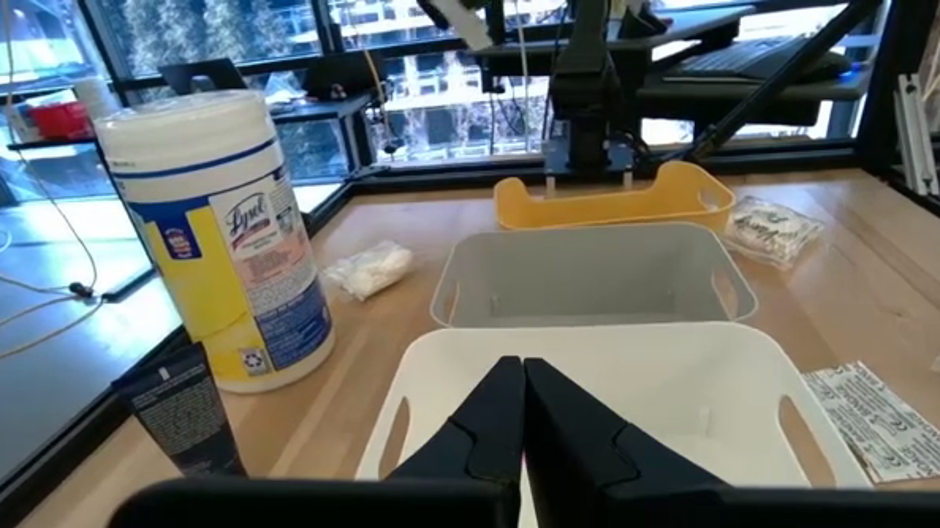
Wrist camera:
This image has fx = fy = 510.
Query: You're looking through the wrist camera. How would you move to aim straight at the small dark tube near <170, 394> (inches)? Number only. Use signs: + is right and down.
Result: [-6.9, +3.6]
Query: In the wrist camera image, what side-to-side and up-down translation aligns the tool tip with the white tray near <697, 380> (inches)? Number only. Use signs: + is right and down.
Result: [+4.6, +3.6]
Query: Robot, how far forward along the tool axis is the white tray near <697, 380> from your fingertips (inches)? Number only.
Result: 6.2
